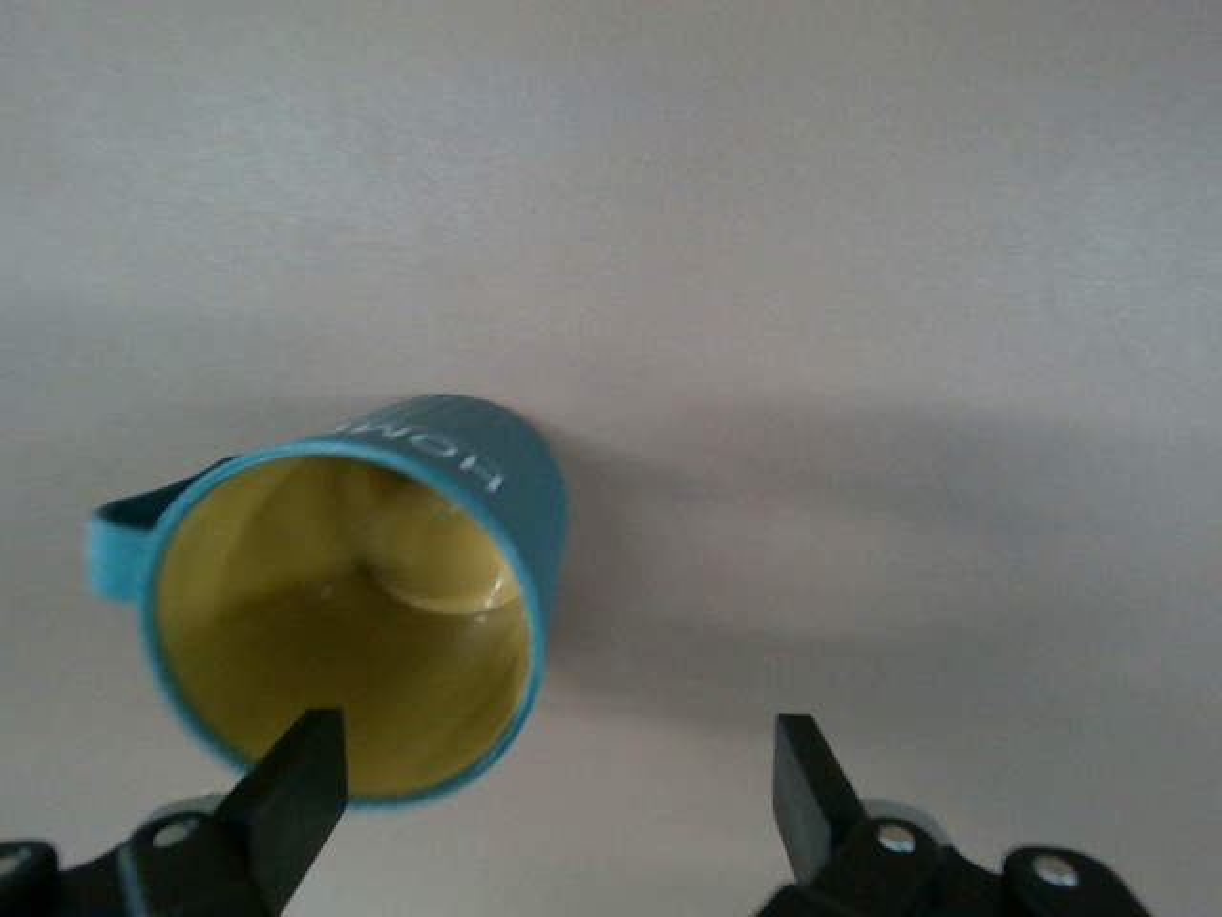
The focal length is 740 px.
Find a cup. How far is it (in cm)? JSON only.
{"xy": [363, 568], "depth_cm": 24.4}
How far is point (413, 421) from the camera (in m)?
0.182
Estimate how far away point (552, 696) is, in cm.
25.3
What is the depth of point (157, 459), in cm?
23.8
